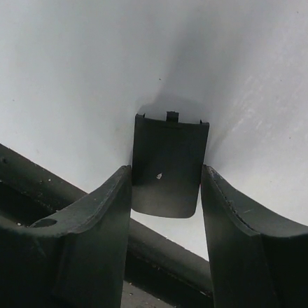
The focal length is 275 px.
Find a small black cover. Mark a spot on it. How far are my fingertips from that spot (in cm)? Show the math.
Where the fingertips would meet: at (166, 172), depth ≈ 14.9 cm
Small black cover: at (169, 161), depth ≈ 14.1 cm
Forward = object depth − fingertip depth = 14.1 − 14.9 = -0.8 cm
Right of the fingertips ≈ 0.2 cm
Down from the fingertips ≈ -0.7 cm
Distance = √(forward² + right² + down²) = √((-0.8)² + 0.2² + (-0.7)²) = 1.1 cm
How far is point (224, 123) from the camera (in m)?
0.142
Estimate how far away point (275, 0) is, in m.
0.123
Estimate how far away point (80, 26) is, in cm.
13.2
